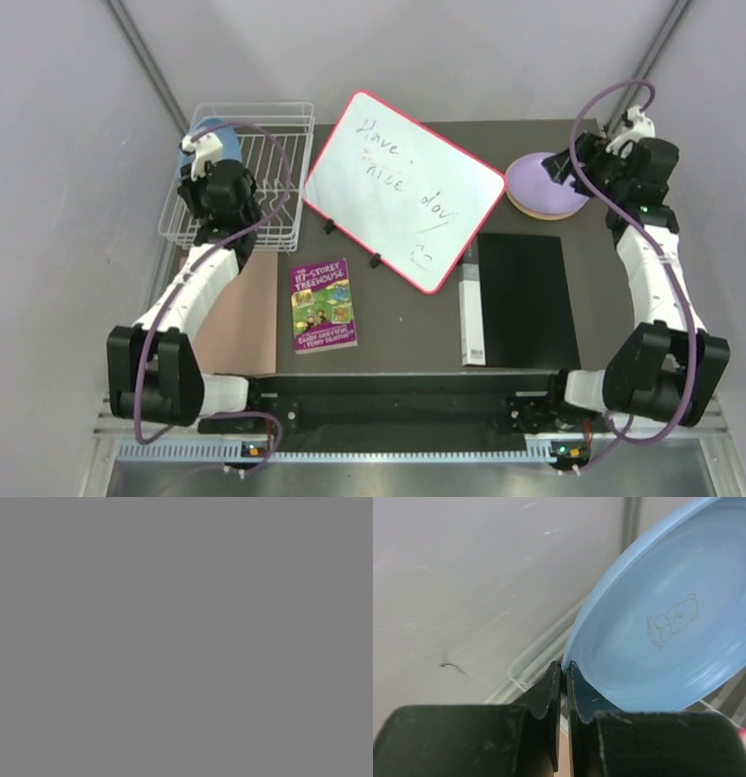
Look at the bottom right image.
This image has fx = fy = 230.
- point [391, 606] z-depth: 264 millimeters
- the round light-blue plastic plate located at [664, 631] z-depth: 183 millimeters
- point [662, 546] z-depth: 127 millimeters
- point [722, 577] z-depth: 170 millimeters
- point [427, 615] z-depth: 302 millimeters
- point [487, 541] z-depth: 306 millimeters
